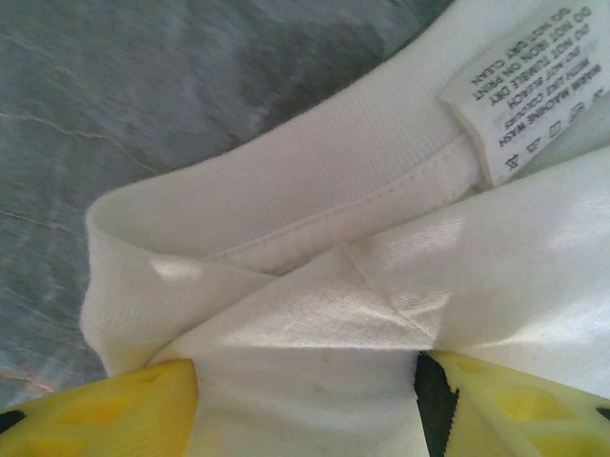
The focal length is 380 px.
In comparison with the ribbed collar, is the care label positioned left or right in the photo? right
Which vertical direction in the image is the care label from the ribbed collar? Answer up or down. up
